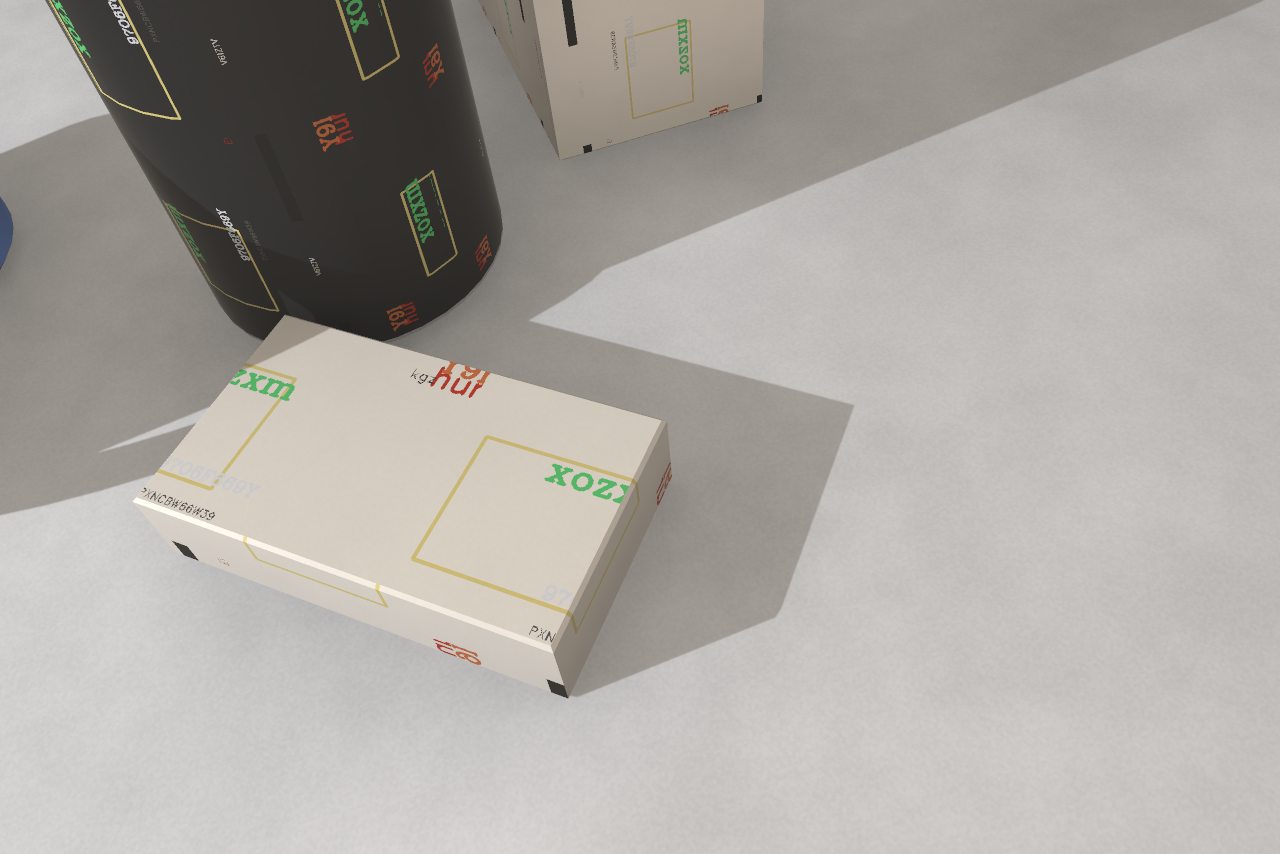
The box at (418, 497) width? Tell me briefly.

Around 55 millimetres, I'd say.

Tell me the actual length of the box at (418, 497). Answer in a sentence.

I'd put the box at (418, 497) at 92 millimetres.

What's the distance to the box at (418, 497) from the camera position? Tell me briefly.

Approximately 193 millimetres.

